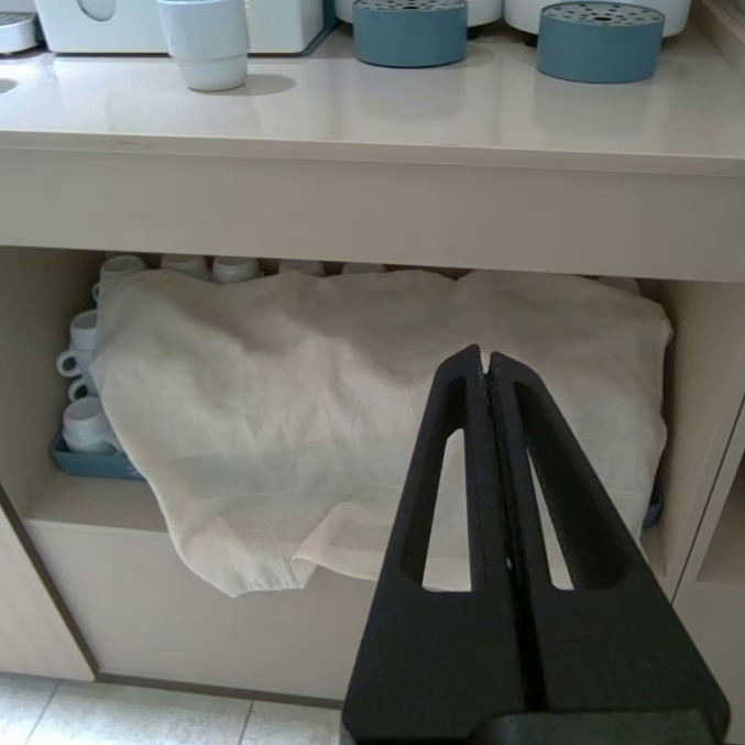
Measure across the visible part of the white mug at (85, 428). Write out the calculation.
Actual size ≈ 7.5 cm
Edge pixels: (74, 402), (96, 452)
Size in pixels = √((96 - 74)² + (452 - 402)²) = 55 px
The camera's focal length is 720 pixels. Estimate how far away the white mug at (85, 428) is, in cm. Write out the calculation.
Distance = focal length × actual size / size in pixels = 720 × 7.5 / 55 = 98.2 cm
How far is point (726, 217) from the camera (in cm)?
56.9
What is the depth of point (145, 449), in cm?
90.9
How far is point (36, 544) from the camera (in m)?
0.97
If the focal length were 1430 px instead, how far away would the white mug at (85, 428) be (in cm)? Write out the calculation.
Distance = focal length × actual size / size in pixels = 1430 × 7.5 / 55 = 195.0 cm
